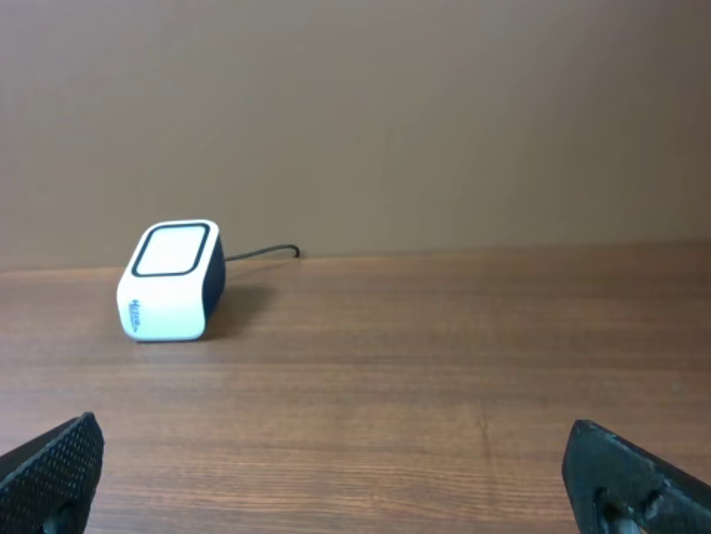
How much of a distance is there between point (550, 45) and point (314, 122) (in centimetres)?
27.0

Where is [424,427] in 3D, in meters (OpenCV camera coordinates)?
(0.049, 0.116, 0.351)

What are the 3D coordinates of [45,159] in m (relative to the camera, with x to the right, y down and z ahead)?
(-0.407, -0.141, 0.606)

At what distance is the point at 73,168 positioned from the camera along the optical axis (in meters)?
0.61

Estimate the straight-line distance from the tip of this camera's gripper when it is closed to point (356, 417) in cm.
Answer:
28.1

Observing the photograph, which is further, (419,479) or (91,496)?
(419,479)

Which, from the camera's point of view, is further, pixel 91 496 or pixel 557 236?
pixel 557 236

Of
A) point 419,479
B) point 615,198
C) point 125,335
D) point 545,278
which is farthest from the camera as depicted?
point 615,198

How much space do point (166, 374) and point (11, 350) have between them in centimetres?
19.5

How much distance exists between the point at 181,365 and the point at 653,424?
382 millimetres

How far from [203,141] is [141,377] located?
0.30 m

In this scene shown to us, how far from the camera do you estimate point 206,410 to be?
38.1 cm

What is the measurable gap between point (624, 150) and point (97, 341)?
62.2 centimetres

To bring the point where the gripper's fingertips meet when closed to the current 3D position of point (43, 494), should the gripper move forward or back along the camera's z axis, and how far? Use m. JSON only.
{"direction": "back", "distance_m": 0.020}

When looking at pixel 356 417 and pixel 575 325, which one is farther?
pixel 575 325

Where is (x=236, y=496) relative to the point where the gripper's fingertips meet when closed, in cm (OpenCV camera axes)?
(-7.2, 11.3, 21.1)

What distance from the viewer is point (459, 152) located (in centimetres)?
57.6

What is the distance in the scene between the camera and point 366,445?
337 millimetres

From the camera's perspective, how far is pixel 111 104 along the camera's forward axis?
0.57m

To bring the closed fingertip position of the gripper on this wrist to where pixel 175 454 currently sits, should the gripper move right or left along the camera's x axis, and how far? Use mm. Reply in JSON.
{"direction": "left", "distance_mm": 125}

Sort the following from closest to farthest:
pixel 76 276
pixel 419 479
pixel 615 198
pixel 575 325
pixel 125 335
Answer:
pixel 419 479, pixel 575 325, pixel 125 335, pixel 615 198, pixel 76 276

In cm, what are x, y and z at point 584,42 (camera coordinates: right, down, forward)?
(24.3, -23.9, 51.8)

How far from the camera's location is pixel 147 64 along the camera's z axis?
1.798 ft

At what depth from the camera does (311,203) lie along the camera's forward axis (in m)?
0.61

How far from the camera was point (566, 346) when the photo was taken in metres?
0.43

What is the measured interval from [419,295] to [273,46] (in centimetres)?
32.3

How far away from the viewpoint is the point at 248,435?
0.35 meters
